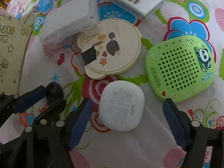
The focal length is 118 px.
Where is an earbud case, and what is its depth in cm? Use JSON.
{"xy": [122, 106], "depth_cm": 10.9}
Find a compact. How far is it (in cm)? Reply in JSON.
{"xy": [109, 51], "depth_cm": 13.4}
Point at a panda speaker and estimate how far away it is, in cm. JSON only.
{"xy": [180, 68], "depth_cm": 12.4}
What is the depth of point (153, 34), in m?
0.14
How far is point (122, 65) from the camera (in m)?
0.13
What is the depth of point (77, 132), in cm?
7.3
